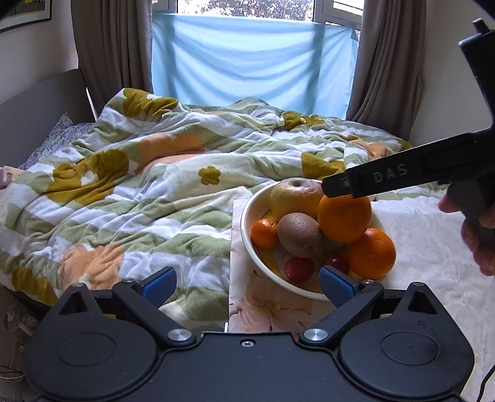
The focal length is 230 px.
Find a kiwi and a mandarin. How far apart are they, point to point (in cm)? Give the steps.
Kiwi: pixel (299, 230), depth ≈ 22.2 cm
Mandarin: pixel (263, 233), depth ≈ 25.8 cm
Gap in the image plane ≈ 3.3 cm
Depth gap = 25.8 − 22.2 = 3.6 cm
Distance = √(gap in the image plane² + depth gap²) = √(3.3² + 3.6²) = 4.9 cm
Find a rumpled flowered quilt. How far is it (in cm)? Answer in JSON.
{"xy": [154, 191], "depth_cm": 61.3}
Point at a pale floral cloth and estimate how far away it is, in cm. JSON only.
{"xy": [417, 247], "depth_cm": 28.8}
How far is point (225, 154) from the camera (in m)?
0.710
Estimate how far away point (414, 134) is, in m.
1.119
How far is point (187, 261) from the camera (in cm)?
46.7
